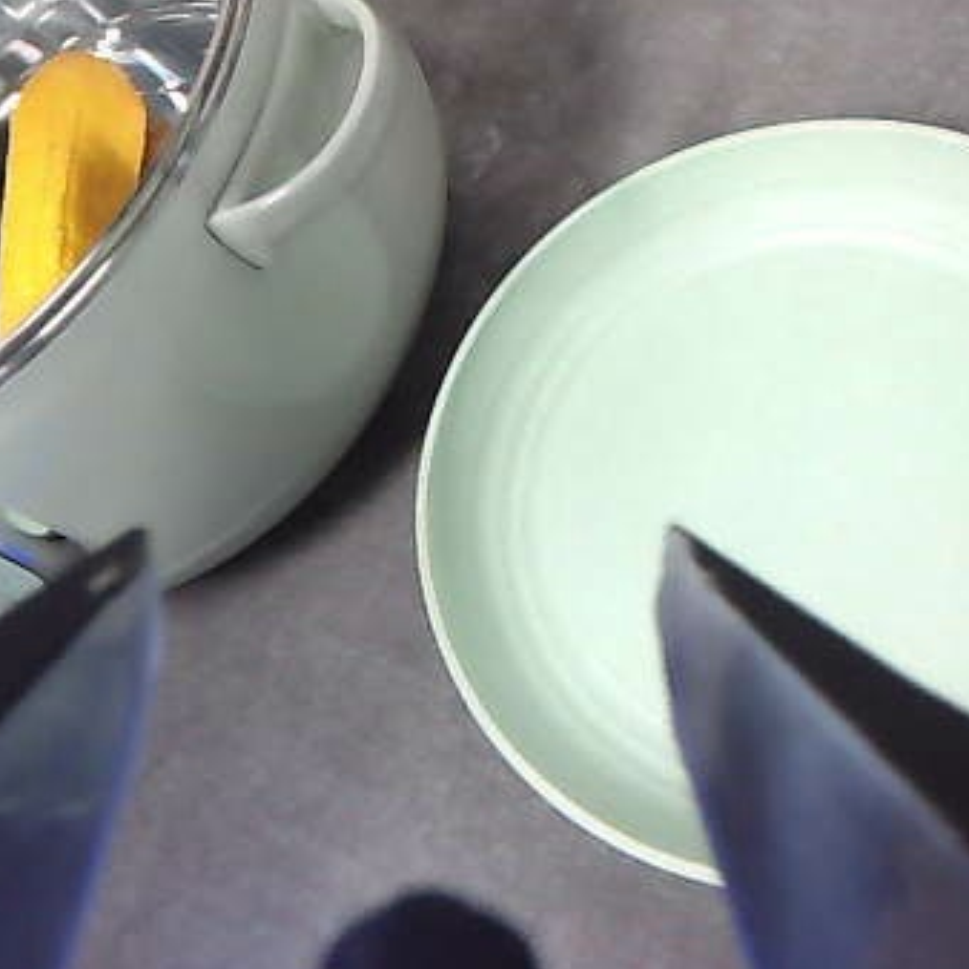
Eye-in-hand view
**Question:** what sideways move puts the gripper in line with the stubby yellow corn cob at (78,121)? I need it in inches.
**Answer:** left by 4.1

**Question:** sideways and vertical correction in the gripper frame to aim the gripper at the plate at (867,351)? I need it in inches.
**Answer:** right by 4.9, then down by 2.5

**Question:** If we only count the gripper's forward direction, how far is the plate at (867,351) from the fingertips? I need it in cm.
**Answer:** 20.6

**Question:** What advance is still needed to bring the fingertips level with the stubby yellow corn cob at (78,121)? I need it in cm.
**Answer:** 29.3

